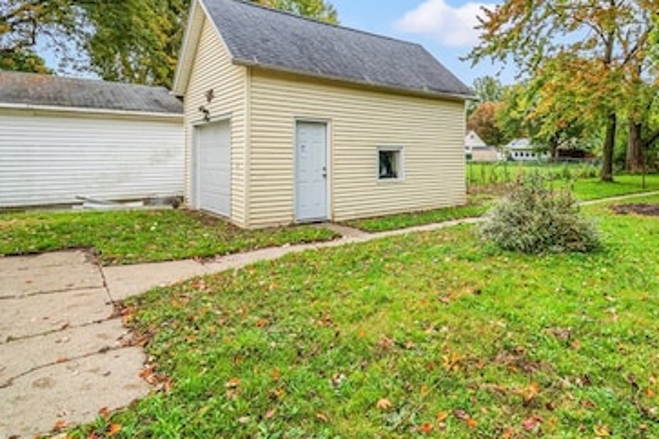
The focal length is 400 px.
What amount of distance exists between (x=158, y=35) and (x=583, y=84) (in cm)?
1730

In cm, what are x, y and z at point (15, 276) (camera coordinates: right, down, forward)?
(-379, 61, 603)

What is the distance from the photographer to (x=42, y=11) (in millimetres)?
15888

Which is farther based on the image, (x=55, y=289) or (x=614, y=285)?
(x=55, y=289)

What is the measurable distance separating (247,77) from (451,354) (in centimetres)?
664

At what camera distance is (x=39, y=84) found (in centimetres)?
1318

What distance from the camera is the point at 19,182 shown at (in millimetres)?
12588

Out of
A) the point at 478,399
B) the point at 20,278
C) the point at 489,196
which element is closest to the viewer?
the point at 478,399

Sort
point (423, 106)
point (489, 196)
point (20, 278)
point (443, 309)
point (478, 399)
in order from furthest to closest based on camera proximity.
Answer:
point (489, 196) > point (423, 106) > point (20, 278) > point (443, 309) > point (478, 399)

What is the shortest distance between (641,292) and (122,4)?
62.9 feet

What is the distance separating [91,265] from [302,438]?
5.06 meters

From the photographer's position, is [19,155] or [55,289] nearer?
[55,289]

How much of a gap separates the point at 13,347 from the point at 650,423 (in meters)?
4.76

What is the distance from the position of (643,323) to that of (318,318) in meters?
2.96

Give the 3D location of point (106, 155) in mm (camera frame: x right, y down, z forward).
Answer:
(-6363, -2119, 13285)

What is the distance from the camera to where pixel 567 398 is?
2.48m

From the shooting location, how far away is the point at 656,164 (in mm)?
22531

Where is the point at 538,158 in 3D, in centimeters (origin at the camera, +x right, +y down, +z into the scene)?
(395, -115, 672)

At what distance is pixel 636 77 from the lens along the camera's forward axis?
1268cm

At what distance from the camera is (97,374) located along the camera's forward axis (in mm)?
3464

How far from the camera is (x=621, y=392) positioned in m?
2.46

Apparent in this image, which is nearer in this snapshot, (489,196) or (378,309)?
(378,309)

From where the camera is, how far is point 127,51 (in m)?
18.9
